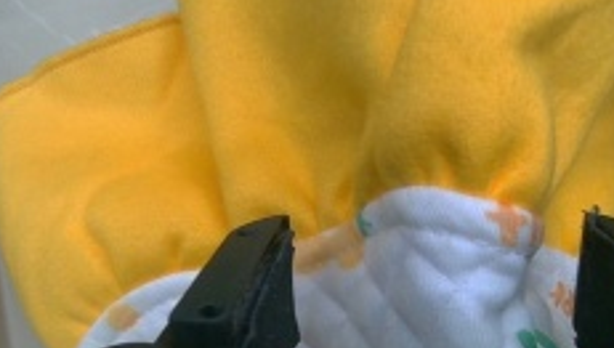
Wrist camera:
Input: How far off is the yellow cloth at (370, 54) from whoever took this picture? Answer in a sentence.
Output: It's roughly 9.5 centimeters from the lens.
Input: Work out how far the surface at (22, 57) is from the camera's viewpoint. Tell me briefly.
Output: Roughly 20.9 centimeters.
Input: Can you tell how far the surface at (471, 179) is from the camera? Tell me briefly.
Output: Estimated at 8.0 centimeters.
